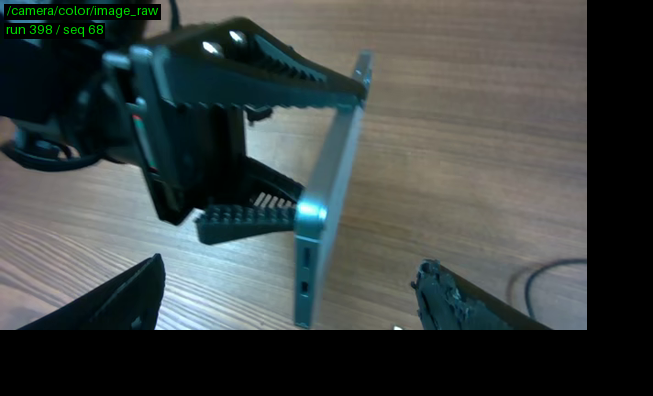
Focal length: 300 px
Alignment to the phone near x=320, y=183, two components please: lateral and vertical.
Right: 0.009 metres / up: 0.027 metres
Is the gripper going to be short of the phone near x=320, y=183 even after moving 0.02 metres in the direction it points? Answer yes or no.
No
